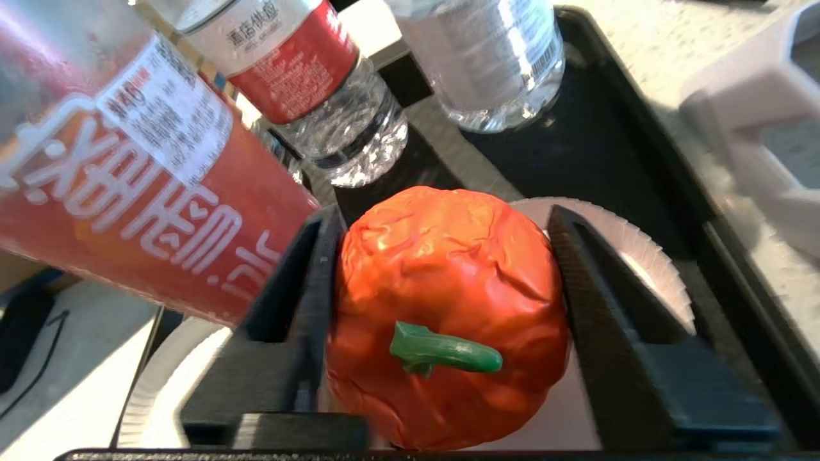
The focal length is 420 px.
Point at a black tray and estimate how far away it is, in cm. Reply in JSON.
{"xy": [641, 129], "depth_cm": 17.4}
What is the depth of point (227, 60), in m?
0.186
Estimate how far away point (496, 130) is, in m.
0.223
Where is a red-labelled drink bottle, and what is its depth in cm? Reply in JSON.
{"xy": [128, 192], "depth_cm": 10.5}
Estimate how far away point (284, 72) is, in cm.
19.2
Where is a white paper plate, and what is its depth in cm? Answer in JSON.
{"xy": [641, 257], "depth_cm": 15.0}
